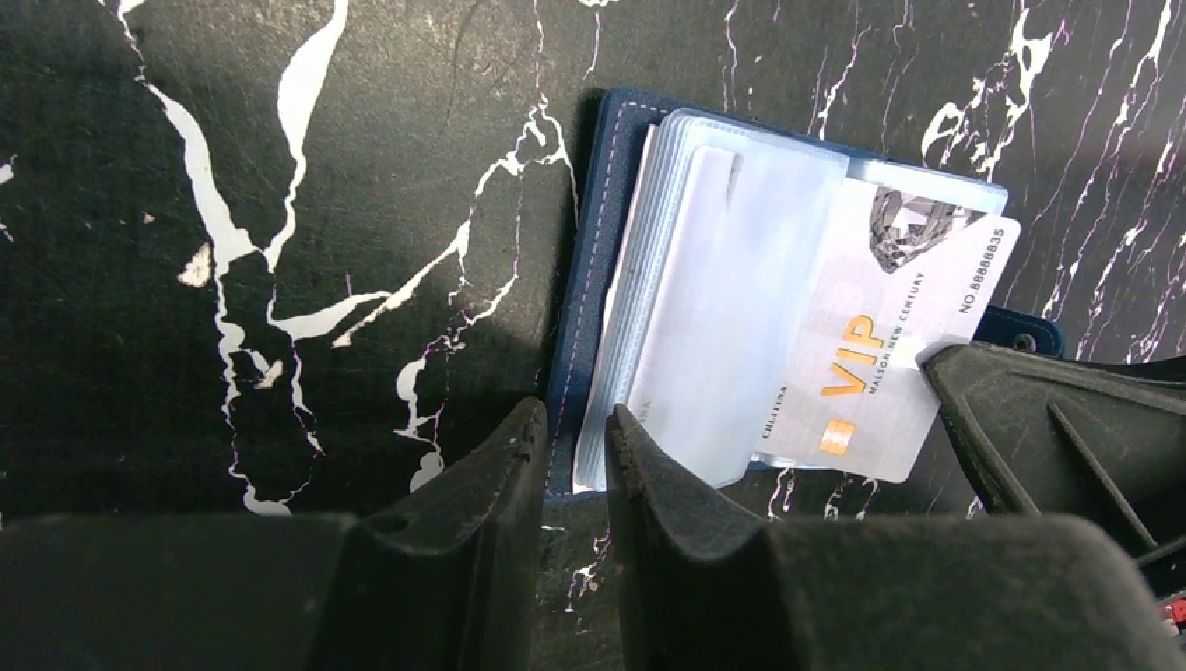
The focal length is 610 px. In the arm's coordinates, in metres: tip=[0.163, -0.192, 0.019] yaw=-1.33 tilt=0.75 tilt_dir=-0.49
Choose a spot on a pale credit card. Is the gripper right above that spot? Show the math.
Pale credit card: at (912, 250)
Spot straight below the gripper: (571, 412)
Error right in the picture ~ 0.097 m
Error up in the picture ~ 0.035 m
Picture right, in the arm's axes = (cos(yaw), sin(yaw)) = (cos(-1.33), sin(-1.33)) = (0.238, -0.971)
Picture up, in the arm's axes = (-sin(yaw), cos(yaw)) = (0.971, 0.238)
Move = error right * picture right + error up * picture up = 0.097 * (0.238, -0.971) + 0.035 * (0.971, 0.238) = (0.057, -0.086) m
Goal = tip + move = (0.163, -0.192) + (0.057, -0.086) = (0.220, -0.278) m
Distance to move = sqrt(0.057**2 + (-0.086)**2) = 0.103 m
Lined up (within 0.02 m)? 0.103 >= 0.02, so no
